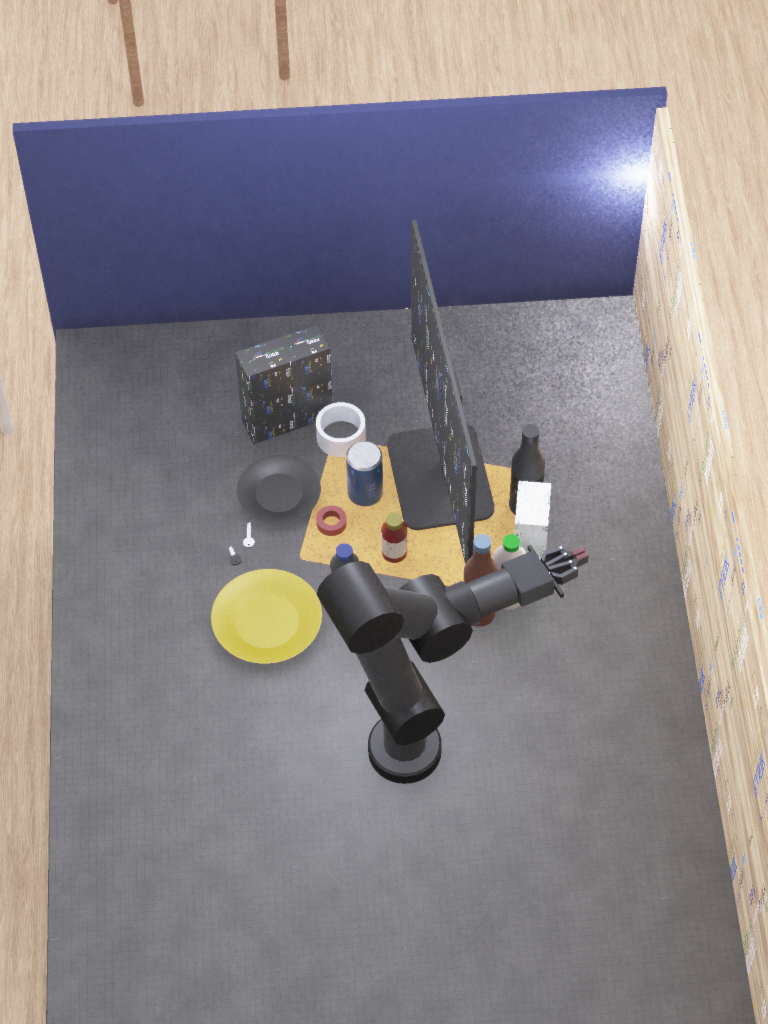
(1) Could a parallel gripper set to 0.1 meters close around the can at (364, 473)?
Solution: yes
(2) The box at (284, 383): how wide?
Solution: 0.18 meters
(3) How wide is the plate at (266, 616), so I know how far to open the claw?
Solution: 0.20 meters
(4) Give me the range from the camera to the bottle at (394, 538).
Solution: 4.10 meters
